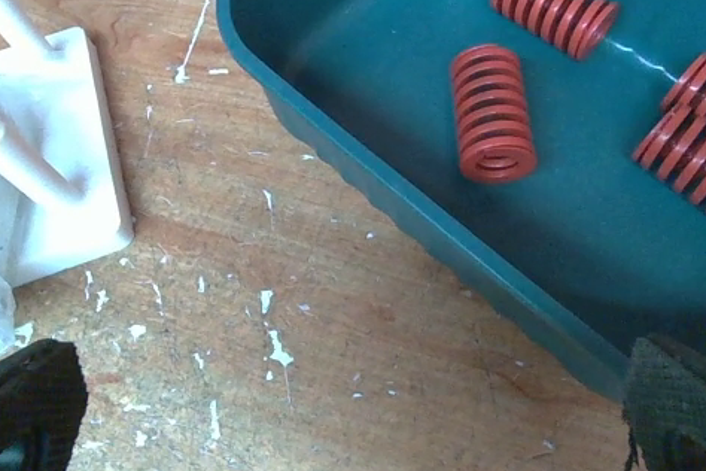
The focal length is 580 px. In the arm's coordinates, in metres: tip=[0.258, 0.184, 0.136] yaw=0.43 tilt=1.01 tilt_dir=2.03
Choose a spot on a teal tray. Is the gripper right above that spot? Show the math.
Teal tray: at (350, 3)
Where the gripper would land: (375, 441)
Gap right in the image: about -0.009 m
Gap up in the image: about 0.197 m
Image right, in the arm's axes = (cos(yaw), sin(yaw)) = (cos(0.43), sin(0.43)) = (0.909, 0.417)
Image up, in the arm's axes = (-sin(yaw), cos(yaw)) = (-0.417, 0.909)
Move = gap right * image right + gap up * image up = -0.009 * (0.909, 0.417) + 0.197 * (-0.417, 0.909) = (-0.090, 0.175) m
New position = tip + move = (0.258, 0.184) + (-0.090, 0.175) = (0.168, 0.359) m
Length of the move = sqrt((-0.090)^2 + 0.175^2) = 0.197 m
Lined up (within 0.02 m)? 0.197 >= 0.02, so no
